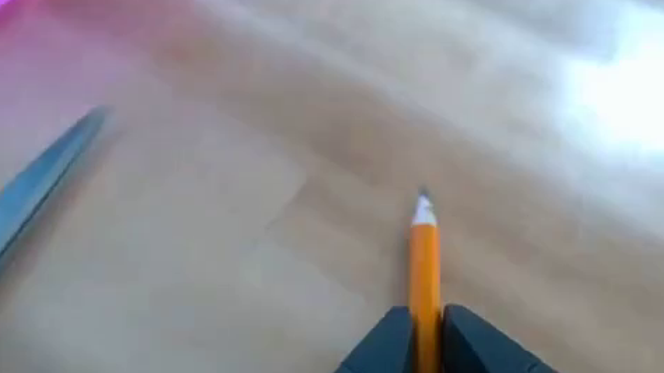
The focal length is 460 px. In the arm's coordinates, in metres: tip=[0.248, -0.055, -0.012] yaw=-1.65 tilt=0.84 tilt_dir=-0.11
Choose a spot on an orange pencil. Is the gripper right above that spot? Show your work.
Orange pencil: at (424, 259)
Going straight down, the gripper lands at: (418, 343)
Gap right in the picture: about 0.001 m
Gap up in the picture: about 0.021 m
Picture right, in the arm's axes = (cos(yaw), sin(yaw)) = (cos(-1.65), sin(-1.65)) = (-0.079, -0.997)
Picture up, in the arm's axes = (-sin(yaw), cos(yaw)) = (0.997, -0.079)
Move = gap right * picture right + gap up * picture up = 0.001 * (-0.079, -0.997) + 0.021 * (0.997, -0.079) = (0.021, -0.003) m
New position = tip + move = (0.248, -0.055) + (0.021, -0.003) = (0.269, -0.058) m
Distance to move = sqrt(0.021^2 + (-0.003)^2) = 0.021 m
Lined up (within 0.02 m)? 0.021 >= 0.02, so no
